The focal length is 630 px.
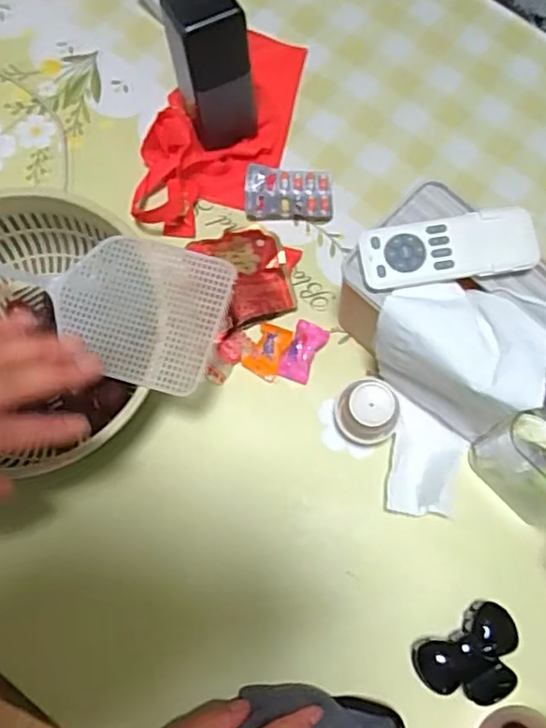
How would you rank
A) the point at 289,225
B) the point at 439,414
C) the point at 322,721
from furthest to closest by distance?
the point at 289,225
the point at 439,414
the point at 322,721

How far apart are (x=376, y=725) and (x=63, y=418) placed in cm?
31.4

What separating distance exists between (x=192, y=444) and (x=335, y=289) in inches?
7.31

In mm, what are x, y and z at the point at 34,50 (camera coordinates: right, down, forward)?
(-228, -300, 628)

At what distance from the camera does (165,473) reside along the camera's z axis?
1.724 feet

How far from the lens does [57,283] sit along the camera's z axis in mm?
480

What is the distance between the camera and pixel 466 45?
63.3cm

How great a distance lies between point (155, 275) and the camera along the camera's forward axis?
1.576 ft

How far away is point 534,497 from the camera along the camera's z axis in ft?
1.51

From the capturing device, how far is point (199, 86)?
0.52 m

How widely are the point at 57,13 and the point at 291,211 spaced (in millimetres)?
308

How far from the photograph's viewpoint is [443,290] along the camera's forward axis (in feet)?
1.49

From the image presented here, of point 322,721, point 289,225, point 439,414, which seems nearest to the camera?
point 322,721

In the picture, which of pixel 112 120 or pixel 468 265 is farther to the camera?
pixel 112 120

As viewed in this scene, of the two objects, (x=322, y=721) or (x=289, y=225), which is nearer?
(x=322, y=721)

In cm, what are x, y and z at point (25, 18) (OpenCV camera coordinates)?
(-24.0, -33.5, 63.9)

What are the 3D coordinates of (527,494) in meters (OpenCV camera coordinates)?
(0.193, 0.099, 0.463)

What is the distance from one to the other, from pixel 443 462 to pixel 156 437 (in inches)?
9.47

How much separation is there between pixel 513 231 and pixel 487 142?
0.19 meters

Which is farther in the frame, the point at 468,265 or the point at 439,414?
the point at 439,414

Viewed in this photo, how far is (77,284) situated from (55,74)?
0.27 m

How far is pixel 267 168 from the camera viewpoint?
1.936ft

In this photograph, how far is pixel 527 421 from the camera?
1.515 feet
